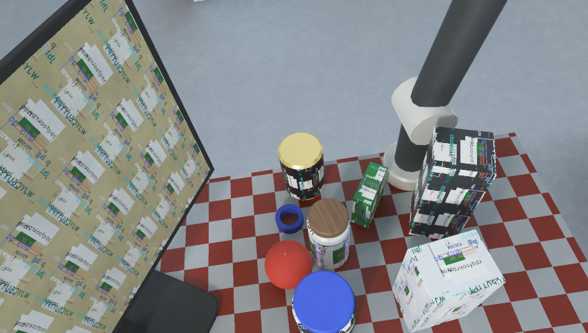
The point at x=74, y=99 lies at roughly 0.350 meters from the camera.
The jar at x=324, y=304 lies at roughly 0.466 meters from the camera.
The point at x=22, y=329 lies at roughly 0.365 meters from the camera.
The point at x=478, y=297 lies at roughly 0.465 meters from the camera.
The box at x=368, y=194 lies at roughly 0.597 meters from the camera.
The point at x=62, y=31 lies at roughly 0.322 meters from the camera.
